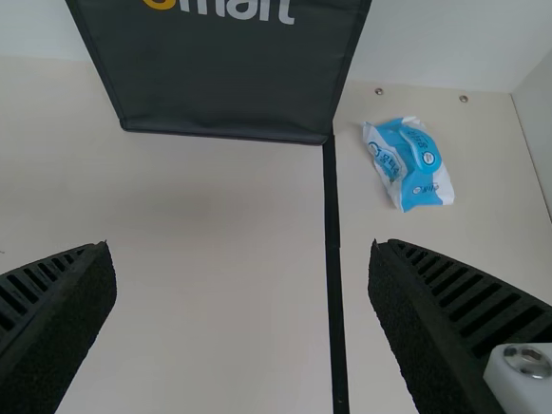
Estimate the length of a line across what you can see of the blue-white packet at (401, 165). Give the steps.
True size ≈ 8.0 cm
Edge pixels: (380, 175), (438, 150)
Apparent size = √((438 − 380)² + (175 − 150)²) = 63 px
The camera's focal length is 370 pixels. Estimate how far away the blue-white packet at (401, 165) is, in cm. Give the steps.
Depth = focal length × true size ÷ apparent size = 370 × 8.0 ÷ 63 = 47.0 cm
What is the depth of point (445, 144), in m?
0.56
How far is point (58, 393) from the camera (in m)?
0.08
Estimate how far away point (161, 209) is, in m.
0.47
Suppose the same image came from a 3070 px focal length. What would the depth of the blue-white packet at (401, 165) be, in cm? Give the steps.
Depth = focal length × true size ÷ apparent size = 3070 × 8.0 ÷ 63 = 389.8 cm
